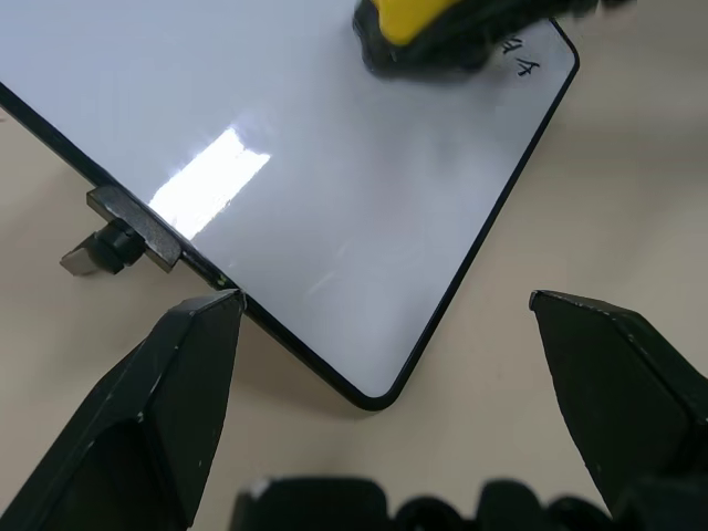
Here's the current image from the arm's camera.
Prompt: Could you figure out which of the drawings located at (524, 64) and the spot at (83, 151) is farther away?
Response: the drawings located at (524, 64)

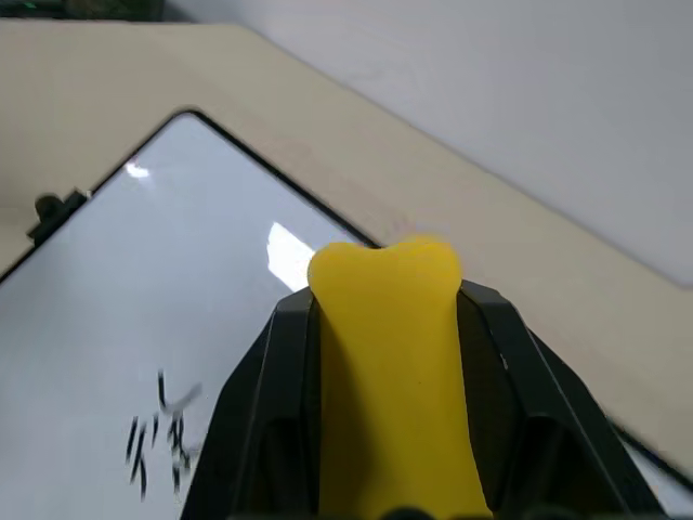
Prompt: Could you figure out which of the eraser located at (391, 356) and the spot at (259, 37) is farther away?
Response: the spot at (259, 37)

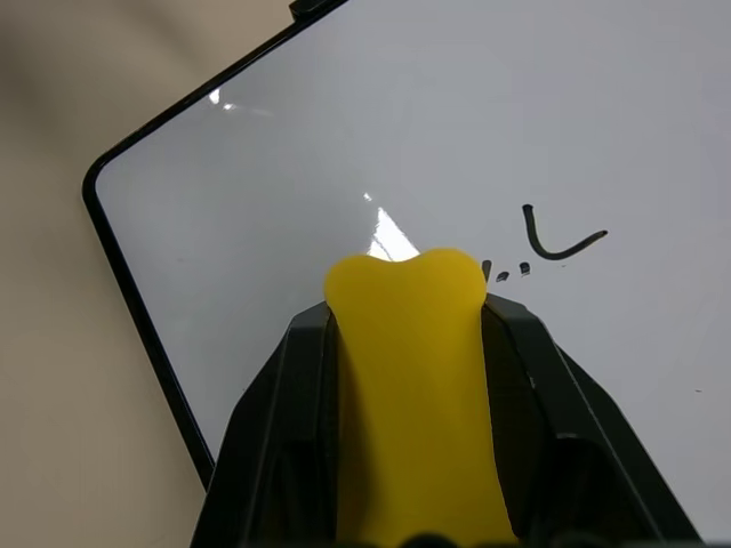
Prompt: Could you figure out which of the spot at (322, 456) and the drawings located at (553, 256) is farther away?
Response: the drawings located at (553, 256)

